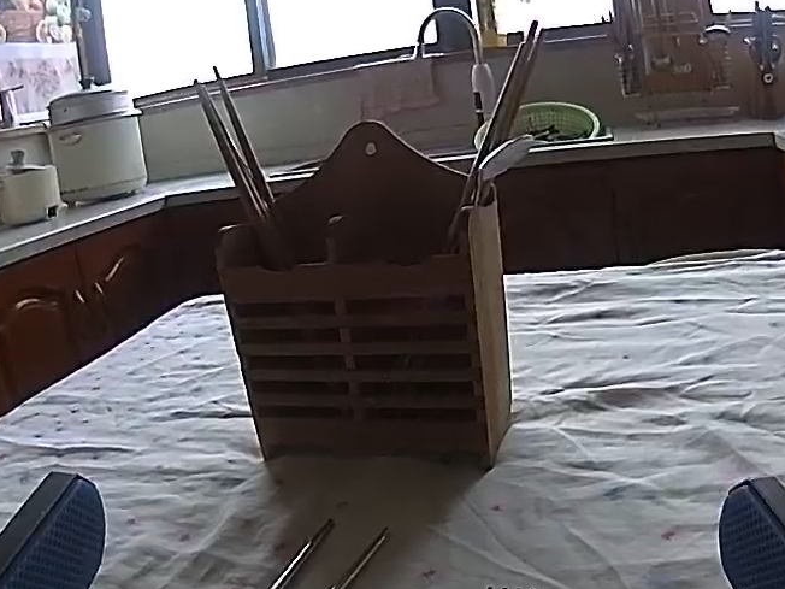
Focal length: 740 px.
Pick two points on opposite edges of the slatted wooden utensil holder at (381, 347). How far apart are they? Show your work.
Actual size: about 19.0 cm
Opposite edges: (350, 130), (374, 453)
Size in the image = sqrt((374 - 350)^2 + (453 - 130)^2) = 324 px
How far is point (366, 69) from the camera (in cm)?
215.6
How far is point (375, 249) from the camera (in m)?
0.41
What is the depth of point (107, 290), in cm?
155.3
